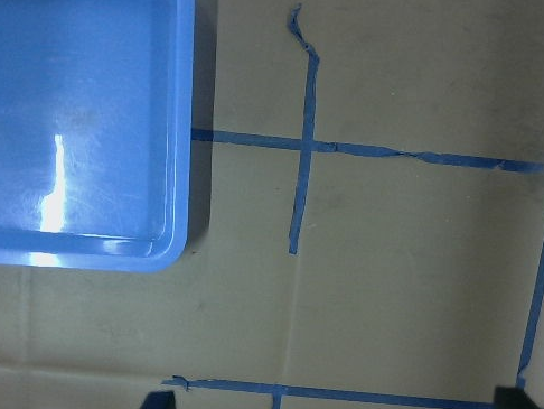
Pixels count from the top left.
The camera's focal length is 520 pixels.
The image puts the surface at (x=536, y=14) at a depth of 45.1cm.
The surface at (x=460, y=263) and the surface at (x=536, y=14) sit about 23.3cm from each other.
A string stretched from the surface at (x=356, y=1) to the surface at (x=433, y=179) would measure 17.2cm.
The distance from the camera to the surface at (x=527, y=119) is 46.5cm.
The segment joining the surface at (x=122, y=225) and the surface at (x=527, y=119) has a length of 38.3cm.
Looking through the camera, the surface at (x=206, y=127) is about 47.1cm away.
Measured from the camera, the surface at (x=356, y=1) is 45.2cm away.
